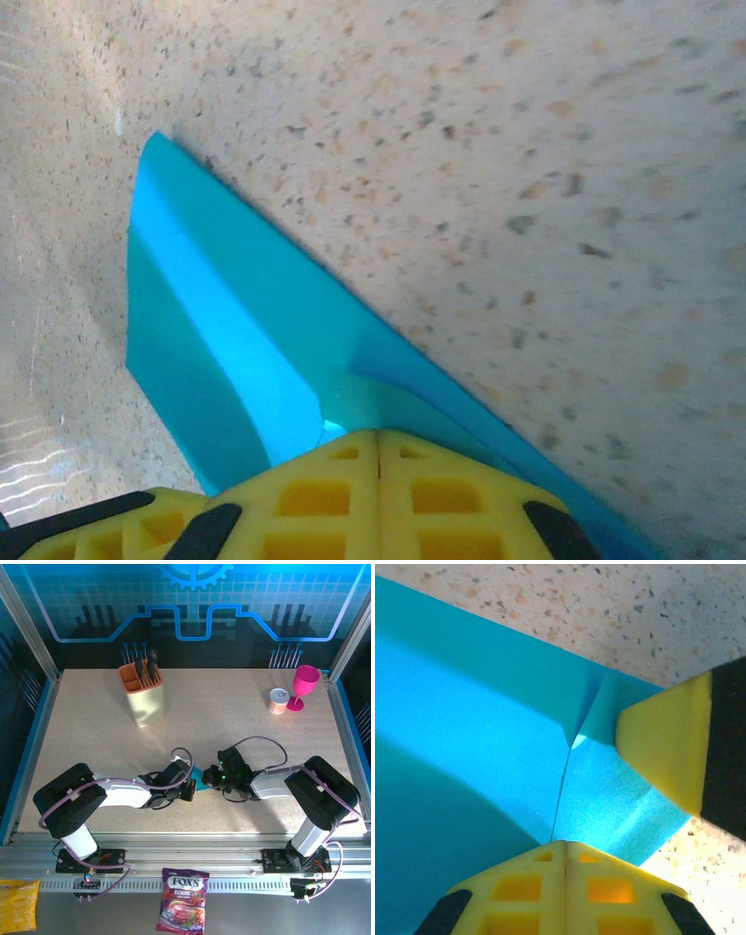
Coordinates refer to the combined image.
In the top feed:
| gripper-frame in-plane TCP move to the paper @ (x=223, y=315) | 4.6 centimetres left, then 0.6 centimetres up |
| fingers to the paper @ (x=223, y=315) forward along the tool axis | 4.6 centimetres |
